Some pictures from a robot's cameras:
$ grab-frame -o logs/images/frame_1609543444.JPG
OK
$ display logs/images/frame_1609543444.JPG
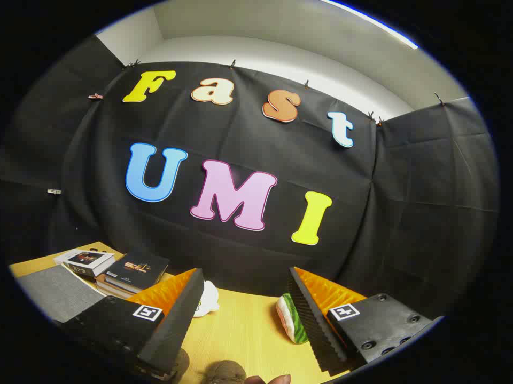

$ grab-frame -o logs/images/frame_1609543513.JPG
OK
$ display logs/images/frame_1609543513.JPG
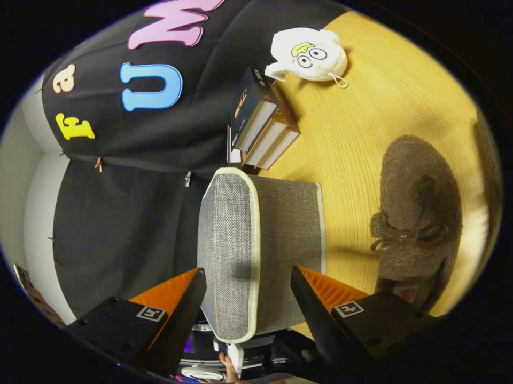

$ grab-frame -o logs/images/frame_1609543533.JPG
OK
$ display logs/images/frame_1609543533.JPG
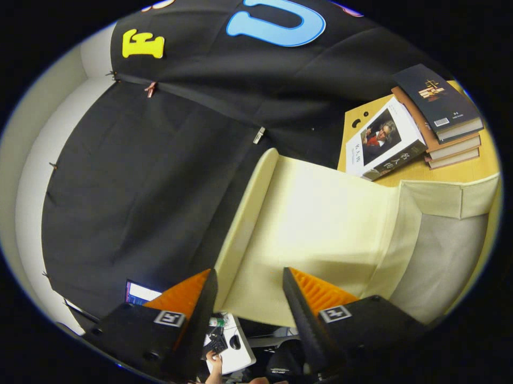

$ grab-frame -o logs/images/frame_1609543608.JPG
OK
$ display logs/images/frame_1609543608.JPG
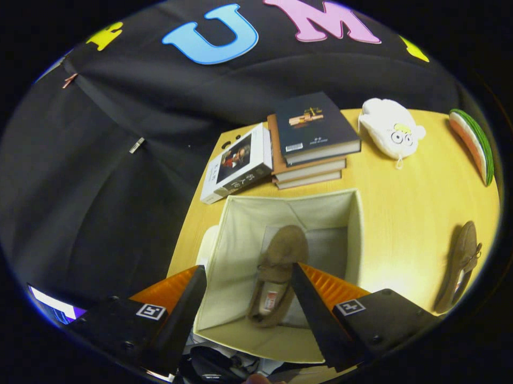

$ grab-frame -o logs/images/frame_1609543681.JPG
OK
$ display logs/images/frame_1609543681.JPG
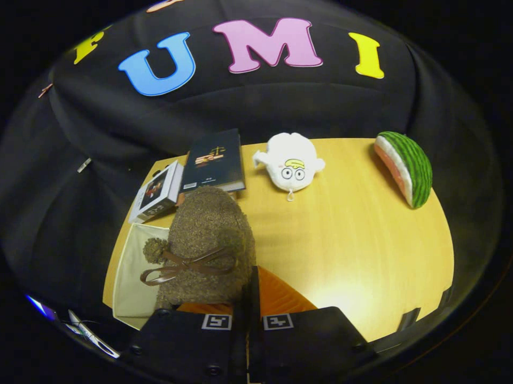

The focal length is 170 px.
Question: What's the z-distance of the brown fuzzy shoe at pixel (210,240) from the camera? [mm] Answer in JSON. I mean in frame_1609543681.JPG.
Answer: {"result_mm": 125}

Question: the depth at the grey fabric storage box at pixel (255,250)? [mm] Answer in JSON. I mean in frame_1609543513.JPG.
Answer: {"result_mm": 170}

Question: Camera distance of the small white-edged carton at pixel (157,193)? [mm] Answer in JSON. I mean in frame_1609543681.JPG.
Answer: {"result_mm": 472}

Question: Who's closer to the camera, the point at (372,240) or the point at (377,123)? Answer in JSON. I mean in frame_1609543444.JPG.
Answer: {"result": "point at (372,240)"}

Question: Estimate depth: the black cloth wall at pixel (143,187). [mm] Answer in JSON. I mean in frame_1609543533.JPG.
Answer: {"result_mm": 672}

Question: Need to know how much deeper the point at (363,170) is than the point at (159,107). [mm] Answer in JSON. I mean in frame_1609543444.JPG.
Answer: {"result_mm": 234}

